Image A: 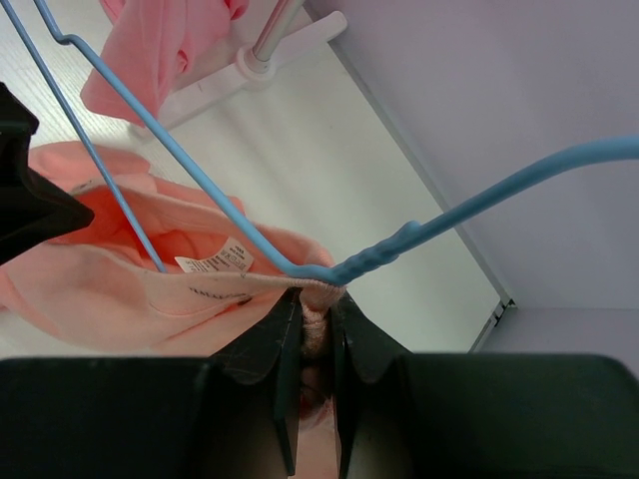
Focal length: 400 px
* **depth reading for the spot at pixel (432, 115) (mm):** 624
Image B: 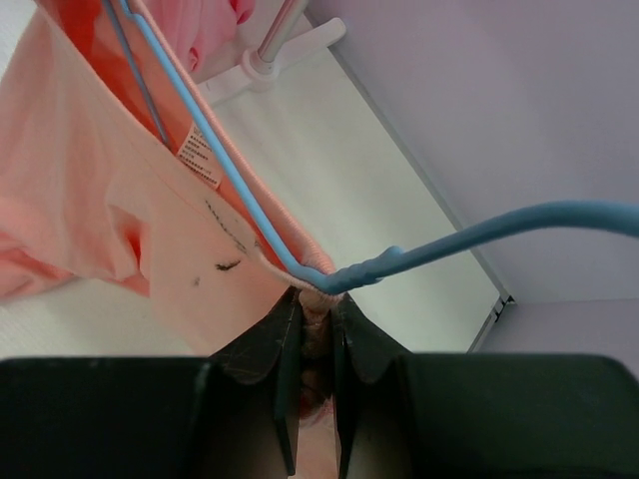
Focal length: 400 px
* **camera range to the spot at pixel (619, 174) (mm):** 524
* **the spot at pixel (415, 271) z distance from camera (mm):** 651
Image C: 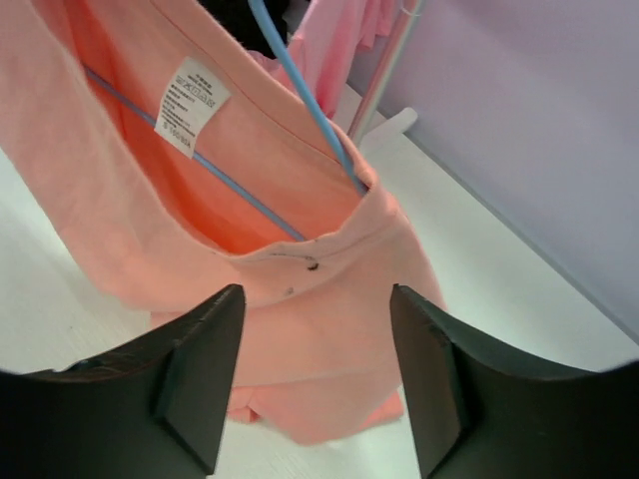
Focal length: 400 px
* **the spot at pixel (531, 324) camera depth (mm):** 586
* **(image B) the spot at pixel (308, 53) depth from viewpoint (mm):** 612
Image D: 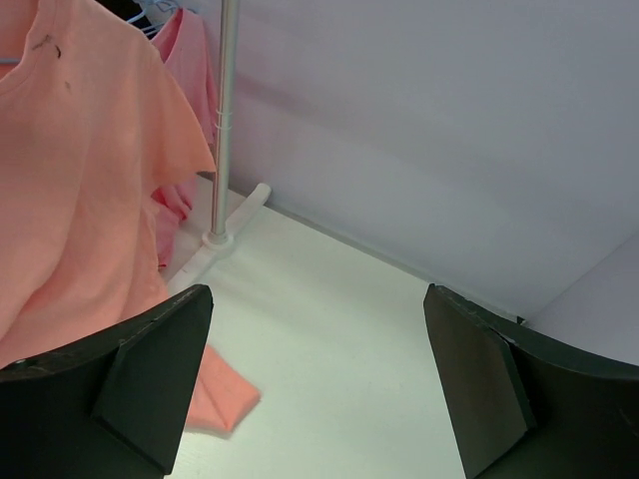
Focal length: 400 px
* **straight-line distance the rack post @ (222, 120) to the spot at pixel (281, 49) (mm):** 209
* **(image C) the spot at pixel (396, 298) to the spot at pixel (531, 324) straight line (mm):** 547
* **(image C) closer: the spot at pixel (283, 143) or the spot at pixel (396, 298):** spot at pixel (396, 298)
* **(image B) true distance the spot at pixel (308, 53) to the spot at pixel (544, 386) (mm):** 655
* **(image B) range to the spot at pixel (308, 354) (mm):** 114
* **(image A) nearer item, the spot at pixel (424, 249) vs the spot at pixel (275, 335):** spot at pixel (275, 335)
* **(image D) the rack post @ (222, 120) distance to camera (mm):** 526
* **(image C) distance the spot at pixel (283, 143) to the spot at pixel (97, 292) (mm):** 365
